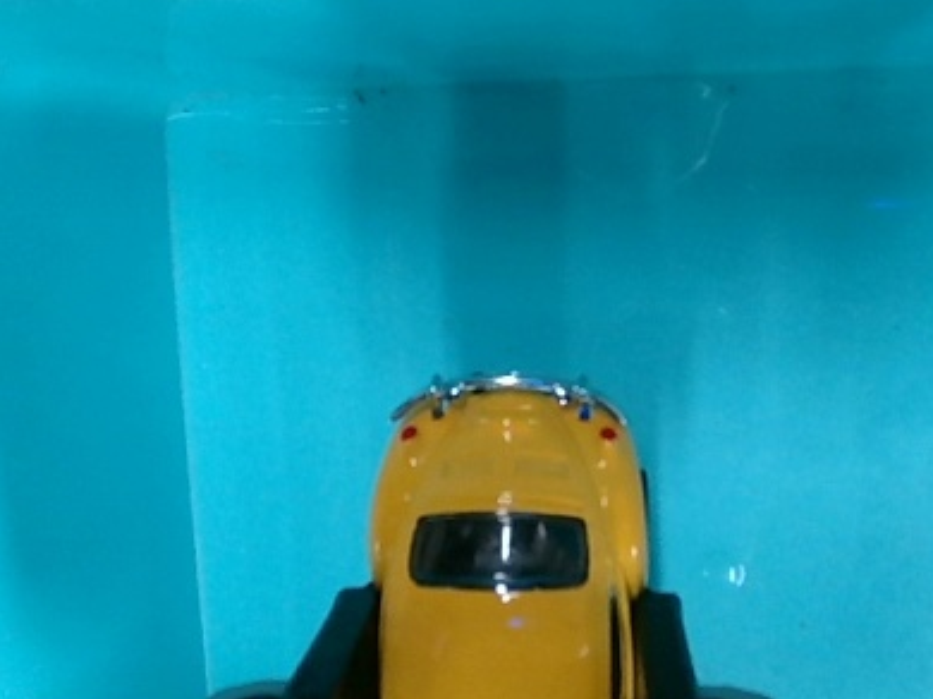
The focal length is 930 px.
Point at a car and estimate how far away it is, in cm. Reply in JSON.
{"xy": [508, 506], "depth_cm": 14.1}
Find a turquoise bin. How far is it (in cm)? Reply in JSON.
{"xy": [900, 161], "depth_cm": 18.5}
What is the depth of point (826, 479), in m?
0.20
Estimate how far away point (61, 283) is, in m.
0.22
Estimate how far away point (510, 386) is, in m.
0.16
